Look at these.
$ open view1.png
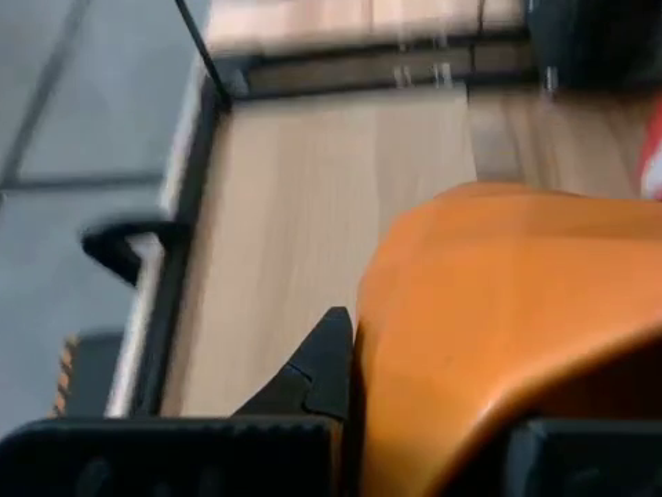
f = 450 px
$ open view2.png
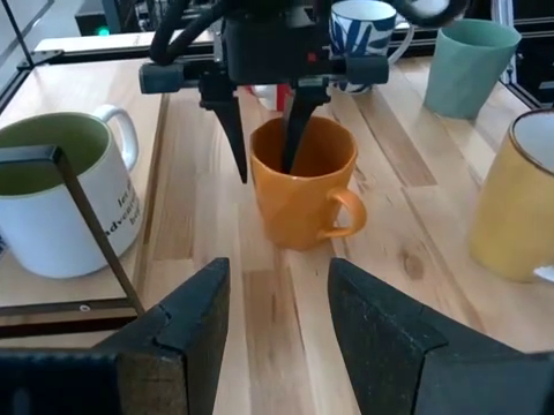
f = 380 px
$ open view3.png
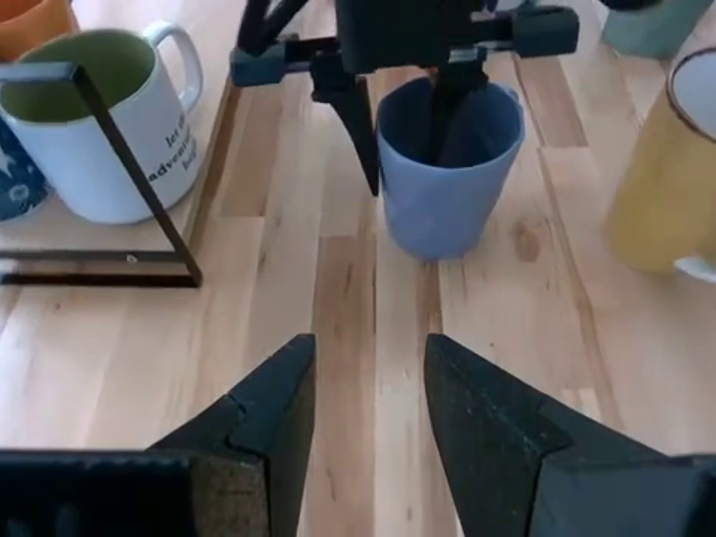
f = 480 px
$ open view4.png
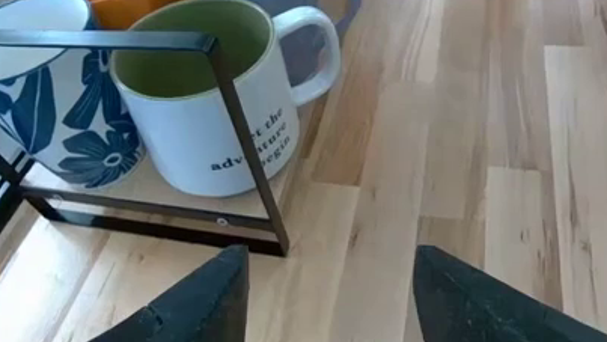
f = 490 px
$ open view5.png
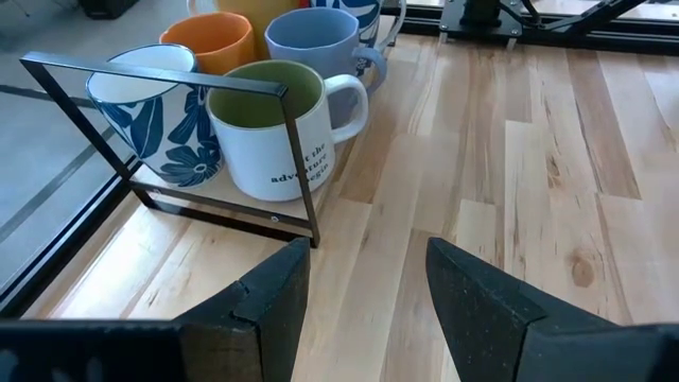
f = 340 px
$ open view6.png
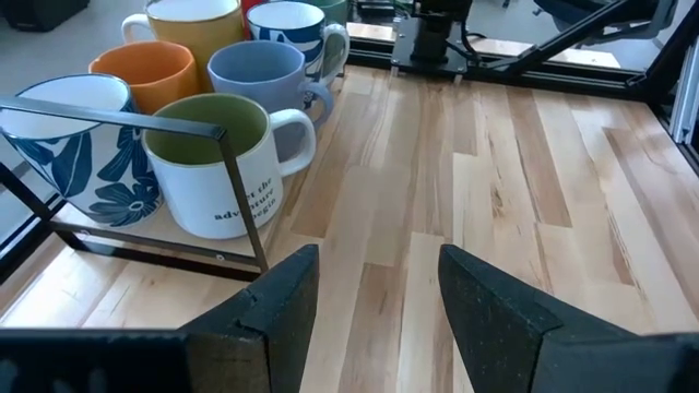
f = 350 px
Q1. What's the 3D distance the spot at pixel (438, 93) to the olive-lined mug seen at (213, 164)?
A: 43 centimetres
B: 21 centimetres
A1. A: 43 centimetres

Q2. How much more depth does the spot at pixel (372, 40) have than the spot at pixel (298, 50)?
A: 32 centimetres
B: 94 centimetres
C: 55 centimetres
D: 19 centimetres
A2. A: 32 centimetres

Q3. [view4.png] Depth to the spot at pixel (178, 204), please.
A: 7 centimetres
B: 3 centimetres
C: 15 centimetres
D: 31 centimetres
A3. D: 31 centimetres

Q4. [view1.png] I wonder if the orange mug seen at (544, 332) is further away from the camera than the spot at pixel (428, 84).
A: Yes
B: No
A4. B: No

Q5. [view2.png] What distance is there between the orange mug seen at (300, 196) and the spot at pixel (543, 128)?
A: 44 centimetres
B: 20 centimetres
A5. B: 20 centimetres

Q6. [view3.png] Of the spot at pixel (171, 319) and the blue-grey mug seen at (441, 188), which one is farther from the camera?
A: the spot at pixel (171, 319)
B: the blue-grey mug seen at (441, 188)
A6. A: the spot at pixel (171, 319)

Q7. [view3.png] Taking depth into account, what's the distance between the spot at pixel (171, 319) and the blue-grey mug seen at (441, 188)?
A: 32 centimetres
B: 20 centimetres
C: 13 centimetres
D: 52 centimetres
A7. B: 20 centimetres

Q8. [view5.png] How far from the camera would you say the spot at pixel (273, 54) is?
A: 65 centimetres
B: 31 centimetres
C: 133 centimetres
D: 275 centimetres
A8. B: 31 centimetres

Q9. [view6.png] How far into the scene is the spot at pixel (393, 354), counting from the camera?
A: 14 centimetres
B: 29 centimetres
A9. B: 29 centimetres

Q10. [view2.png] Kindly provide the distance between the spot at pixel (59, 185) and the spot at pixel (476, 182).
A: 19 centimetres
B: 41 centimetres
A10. B: 41 centimetres

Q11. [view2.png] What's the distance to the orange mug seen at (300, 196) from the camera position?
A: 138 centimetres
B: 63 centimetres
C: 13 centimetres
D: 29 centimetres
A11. D: 29 centimetres

